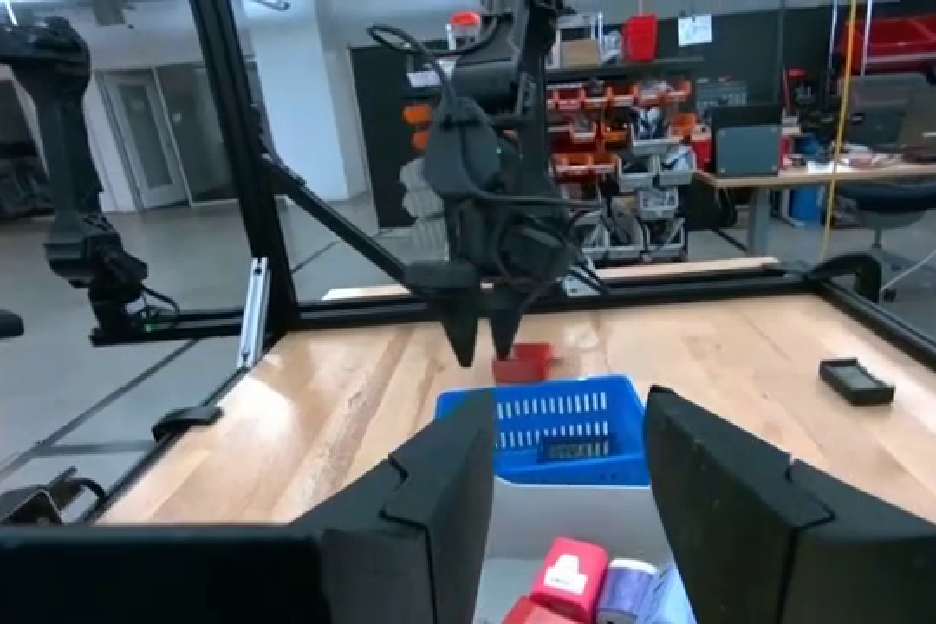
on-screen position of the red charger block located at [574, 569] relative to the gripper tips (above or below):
below
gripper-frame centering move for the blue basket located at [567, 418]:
31 mm to the right and 177 mm down
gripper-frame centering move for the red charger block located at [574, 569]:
21 mm to the right and 174 mm down
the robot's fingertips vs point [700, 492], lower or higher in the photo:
higher
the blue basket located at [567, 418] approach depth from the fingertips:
291 mm
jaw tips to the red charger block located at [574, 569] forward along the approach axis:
134 mm
